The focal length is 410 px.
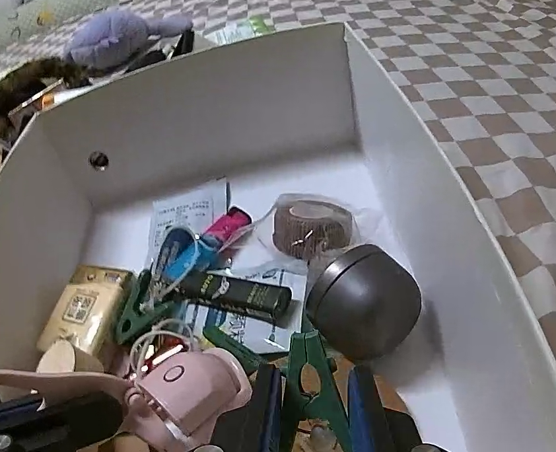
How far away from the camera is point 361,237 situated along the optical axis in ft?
0.859

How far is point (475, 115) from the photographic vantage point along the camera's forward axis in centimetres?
36.4

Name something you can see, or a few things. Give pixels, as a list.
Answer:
- green clothespin [312,382]

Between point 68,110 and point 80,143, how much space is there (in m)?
0.033

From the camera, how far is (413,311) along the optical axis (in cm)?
19.0

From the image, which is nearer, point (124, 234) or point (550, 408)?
point (550, 408)

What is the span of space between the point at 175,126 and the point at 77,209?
11.7 centimetres

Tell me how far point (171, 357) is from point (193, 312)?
0.077 meters

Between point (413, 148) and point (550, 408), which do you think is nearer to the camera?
point (550, 408)

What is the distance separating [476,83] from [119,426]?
0.461 m

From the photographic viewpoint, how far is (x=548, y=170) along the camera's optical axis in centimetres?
29.5

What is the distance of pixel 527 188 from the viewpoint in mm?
286

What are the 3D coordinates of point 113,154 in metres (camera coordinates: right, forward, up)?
(-0.142, 0.332, 0.064)

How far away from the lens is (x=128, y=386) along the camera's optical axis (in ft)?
0.463

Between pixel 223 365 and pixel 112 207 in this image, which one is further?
pixel 112 207

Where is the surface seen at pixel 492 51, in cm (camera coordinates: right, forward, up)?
(27.9, 45.9, 24.4)

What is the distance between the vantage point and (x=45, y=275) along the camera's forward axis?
10.65 inches

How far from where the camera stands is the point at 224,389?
0.505ft
